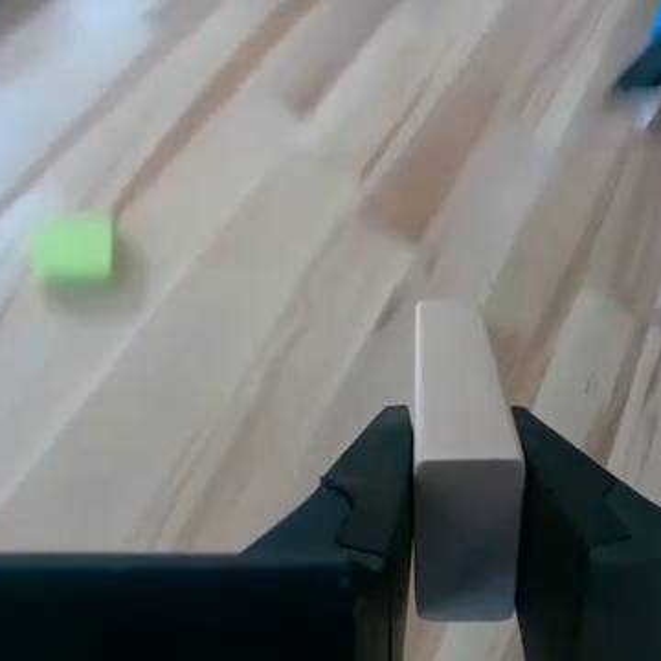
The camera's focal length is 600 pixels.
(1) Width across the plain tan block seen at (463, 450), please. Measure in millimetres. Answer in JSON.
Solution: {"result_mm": 15}
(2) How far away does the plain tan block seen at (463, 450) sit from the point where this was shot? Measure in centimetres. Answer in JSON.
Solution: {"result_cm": 8.1}
